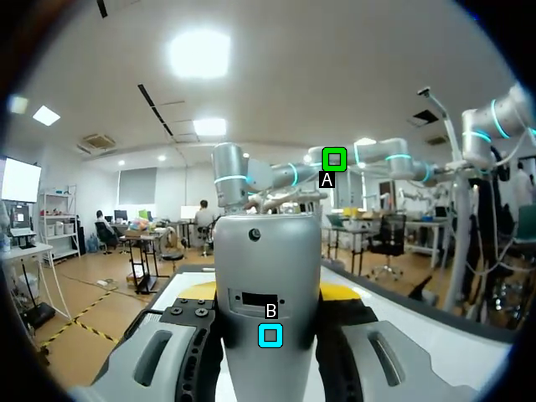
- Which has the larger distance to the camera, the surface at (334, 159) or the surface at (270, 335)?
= surface at (334, 159)
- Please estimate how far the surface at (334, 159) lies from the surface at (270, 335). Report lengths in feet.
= 3
